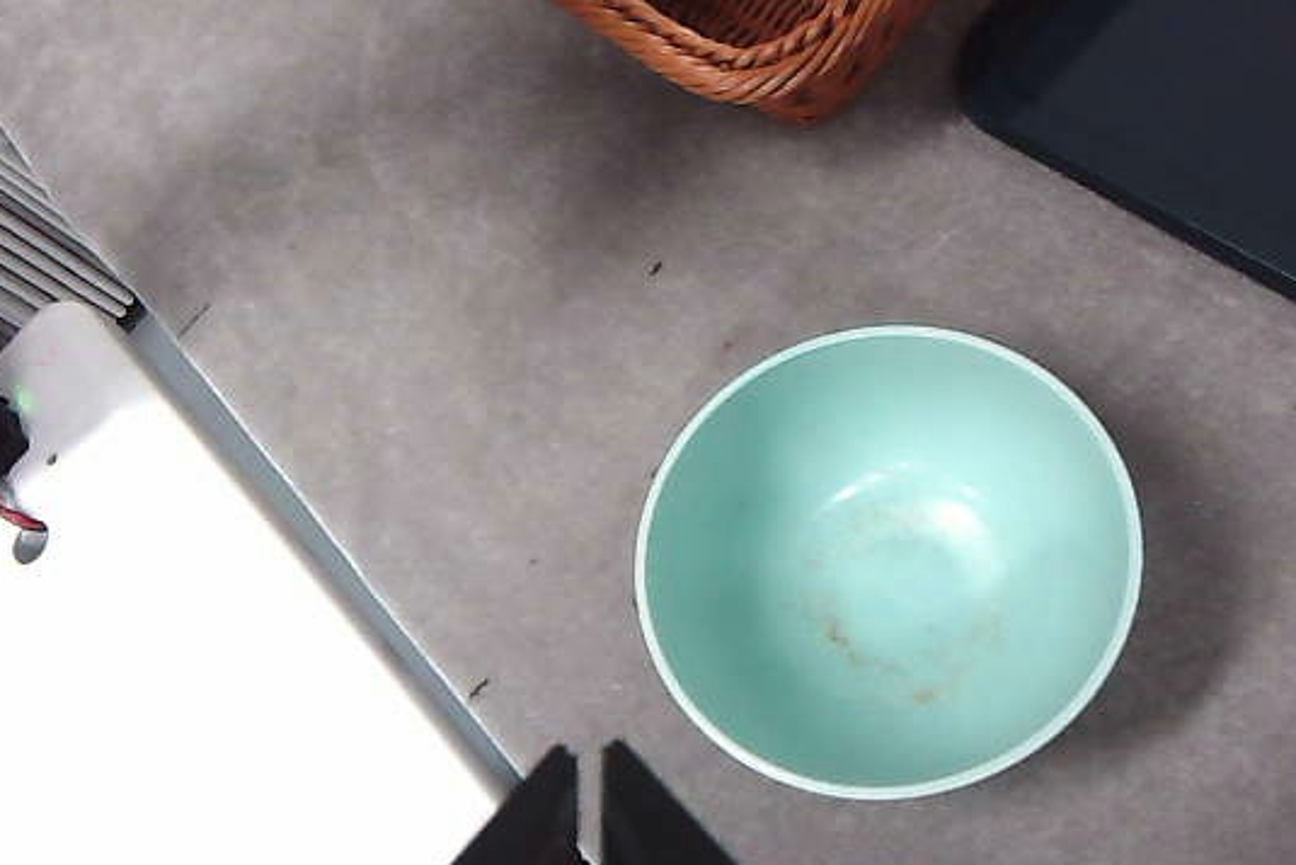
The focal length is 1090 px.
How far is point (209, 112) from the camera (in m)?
0.510
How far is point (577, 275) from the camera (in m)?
0.397
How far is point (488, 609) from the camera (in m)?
0.367
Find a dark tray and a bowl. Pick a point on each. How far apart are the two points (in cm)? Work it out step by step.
Dark tray: at (1183, 98), depth ≈ 32.4 cm
Bowl: at (892, 560), depth ≈ 31.7 cm
Difference across the image ≈ 16.2 cm
Depth difference = 32.4 − 31.7 = 0.7 cm
Distance = √(difference across the image² + depth difference²) = √(16.2² + 0.7²) = 16.2 cm
